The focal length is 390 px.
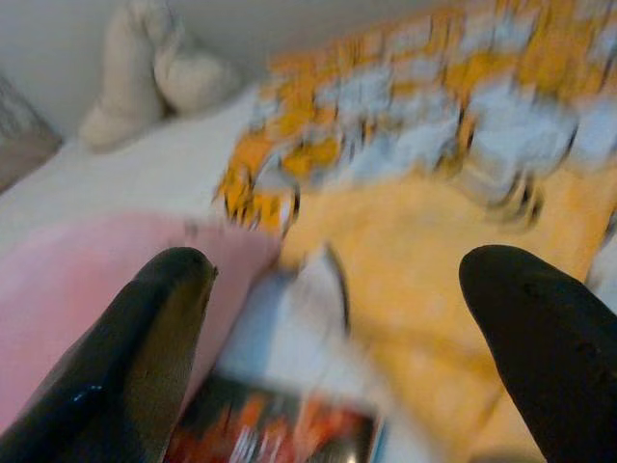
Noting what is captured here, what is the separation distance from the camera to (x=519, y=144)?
0.451 meters

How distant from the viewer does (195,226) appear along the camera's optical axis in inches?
13.70

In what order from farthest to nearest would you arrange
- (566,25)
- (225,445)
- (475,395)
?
1. (566,25)
2. (225,445)
3. (475,395)

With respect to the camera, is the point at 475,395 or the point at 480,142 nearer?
the point at 475,395

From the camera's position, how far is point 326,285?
31.3 cm

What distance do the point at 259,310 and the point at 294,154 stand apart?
0.327 meters

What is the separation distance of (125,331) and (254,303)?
330 millimetres

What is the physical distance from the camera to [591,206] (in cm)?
29.7

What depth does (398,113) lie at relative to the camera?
648 mm

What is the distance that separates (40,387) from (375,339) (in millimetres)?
236

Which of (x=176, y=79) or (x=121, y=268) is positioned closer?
(x=121, y=268)

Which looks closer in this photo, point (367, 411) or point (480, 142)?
point (367, 411)

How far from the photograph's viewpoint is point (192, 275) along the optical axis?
0.092 m

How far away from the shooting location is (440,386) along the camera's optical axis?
0.756ft

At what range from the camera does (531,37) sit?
732 mm

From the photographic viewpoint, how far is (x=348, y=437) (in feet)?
0.798

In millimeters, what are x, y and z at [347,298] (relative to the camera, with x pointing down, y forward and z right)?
(52, 296, 31)

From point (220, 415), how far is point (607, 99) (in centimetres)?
54.6

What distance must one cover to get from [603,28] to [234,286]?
748mm

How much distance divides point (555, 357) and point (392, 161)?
0.467 m

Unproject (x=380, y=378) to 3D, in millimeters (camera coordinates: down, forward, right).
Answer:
(103, 269, 51)

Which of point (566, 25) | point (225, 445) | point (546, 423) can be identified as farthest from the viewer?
point (566, 25)

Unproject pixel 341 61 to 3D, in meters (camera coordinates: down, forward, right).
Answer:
(-0.451, 1.043, 0.094)
